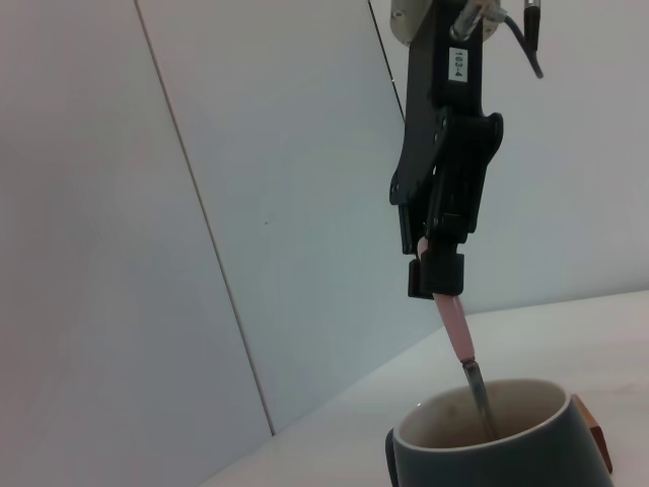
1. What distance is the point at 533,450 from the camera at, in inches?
9.4in
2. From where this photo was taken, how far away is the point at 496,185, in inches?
33.9in
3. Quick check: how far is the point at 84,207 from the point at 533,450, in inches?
17.5in
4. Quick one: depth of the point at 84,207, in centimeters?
55.7cm
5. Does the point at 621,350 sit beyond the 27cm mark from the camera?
Yes
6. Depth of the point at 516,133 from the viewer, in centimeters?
82.6cm
